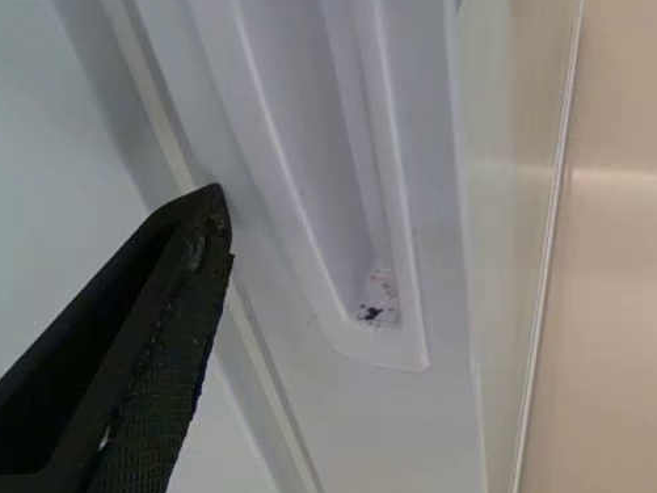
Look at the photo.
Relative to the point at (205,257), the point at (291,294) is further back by 2.5 centimetres.
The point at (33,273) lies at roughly 15.5 centimetres from the camera.
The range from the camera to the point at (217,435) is 17.9 centimetres.
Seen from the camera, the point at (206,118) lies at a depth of 11.9 centimetres.
